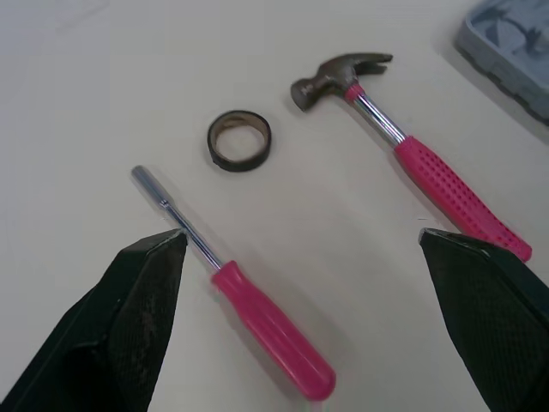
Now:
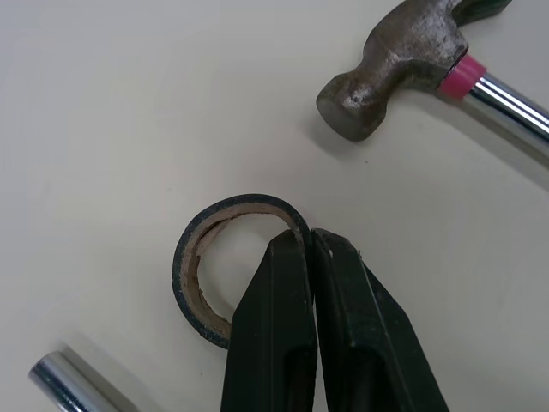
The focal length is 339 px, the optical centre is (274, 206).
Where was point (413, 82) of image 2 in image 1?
[334, 90]
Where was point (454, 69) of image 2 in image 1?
[350, 88]
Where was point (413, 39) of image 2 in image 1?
[336, 71]
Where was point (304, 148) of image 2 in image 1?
[280, 108]
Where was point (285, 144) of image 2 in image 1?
[271, 104]
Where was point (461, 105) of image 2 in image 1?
[354, 106]
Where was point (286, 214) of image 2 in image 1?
[265, 126]
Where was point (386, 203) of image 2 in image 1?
[311, 138]
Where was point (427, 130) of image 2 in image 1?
[337, 113]
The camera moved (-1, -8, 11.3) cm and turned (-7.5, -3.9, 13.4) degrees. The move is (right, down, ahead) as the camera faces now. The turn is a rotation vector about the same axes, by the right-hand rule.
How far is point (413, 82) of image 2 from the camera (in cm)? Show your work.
Match in image 1: (334, 90)
Lens distortion: small
With the camera's turn undone = (334, 90) rotated by (7.5, 3.9, -13.4) degrees = (326, 22)
Shift in x = 326 − 413 = -87 px
Pixels from centre = 326 − 274 = 52 px
Depth = (focal length × move right − pixels from centre × move ahead) / shift = (339 × (-1) − 52 × 11.3) / (-87) = (-339 − 587.6) / (-87) = -926.6 / (-87) = 10.7 cm
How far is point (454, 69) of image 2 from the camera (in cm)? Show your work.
Match in image 1: (350, 88)
Lens distortion: small
With the camera's turn undone = (350, 88) rotated by (7.5, 3.9, -13.4) degrees = (343, 15)
Shift in x = 343 − 454 = -111 px
Pixels from centre = 343 − 274 = 69 px
Depth = (focal length × move right − pixels from centre × move ahead) / shift = (339 × (-1) − 69 × 11.3) / (-111) = (-339 − 779.7) / (-111) = -1118.7 / (-111) = 10.1 cm
